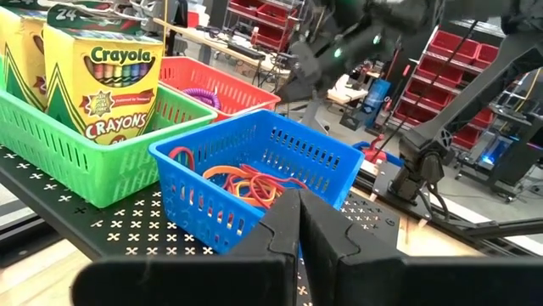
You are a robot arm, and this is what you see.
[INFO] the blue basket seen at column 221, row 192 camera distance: 0.144 m
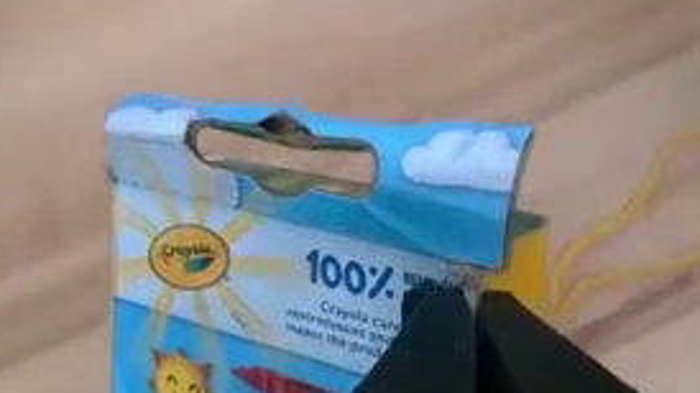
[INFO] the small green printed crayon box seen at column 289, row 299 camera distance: 0.116 m
